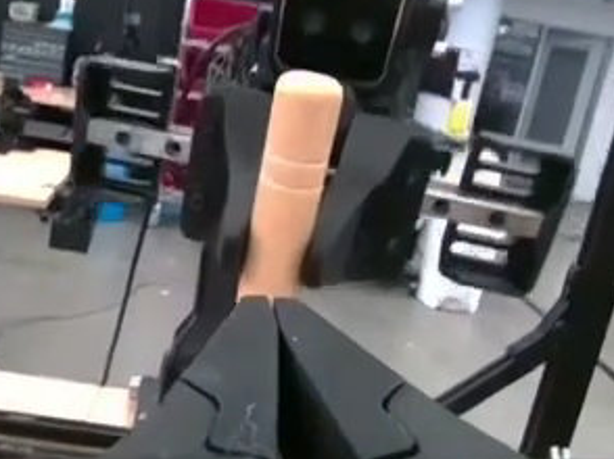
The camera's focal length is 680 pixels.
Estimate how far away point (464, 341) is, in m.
3.509
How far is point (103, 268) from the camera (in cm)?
364.2
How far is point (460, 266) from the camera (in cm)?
26.4
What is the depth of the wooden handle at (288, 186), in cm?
17.0
